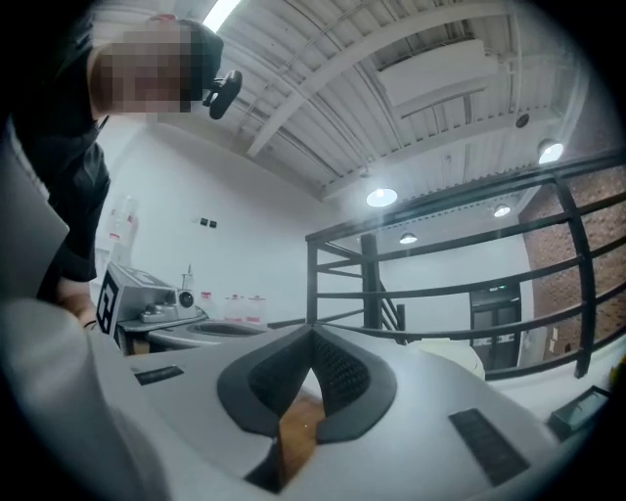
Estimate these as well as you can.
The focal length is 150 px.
Operator: dist the spot at pixel x=321, y=219 to the spot at pixel x=332, y=177 in meters? Answer in a sentence.
Robot: The actual distance between the spot at pixel x=321, y=219 and the spot at pixel x=332, y=177 is close to 1.10m.
Operator: dist the spot at pixel x=264, y=207 to the spot at pixel x=233, y=140 in meters? Answer in a sentence.
Robot: The actual distance between the spot at pixel x=264, y=207 and the spot at pixel x=233, y=140 is close to 1.47m.
Operator: dist the spot at pixel x=288, y=251 to the spot at pixel x=400, y=156 in meters? Answer in a sentence.
Robot: The actual distance between the spot at pixel x=288, y=251 and the spot at pixel x=400, y=156 is close to 2.98m.
Operator: Out of the spot at pixel x=321, y=219 and the spot at pixel x=432, y=227, which is closer in? Answer in a sentence.
Robot: Comparing the spot at pixel x=321, y=219 with the spot at pixel x=432, y=227, the nearer to the camera is the spot at pixel x=321, y=219.
Operator: What's the depth to the spot at pixel x=264, y=207 in meters? Answer in a sentence.
Robot: The spot at pixel x=264, y=207 lies at roughly 2.54m from the camera.
Operator: Camera distance of the spot at pixel x=332, y=177 in meters? Answer in a sentence.
Robot: The range from the camera to the spot at pixel x=332, y=177 is 3.47m.
Operator: Estimate how far from the lens the spot at pixel x=288, y=251 is. In meters, please. Answer in a sentence.
Robot: The range from the camera to the spot at pixel x=288, y=251 is 2.70m.
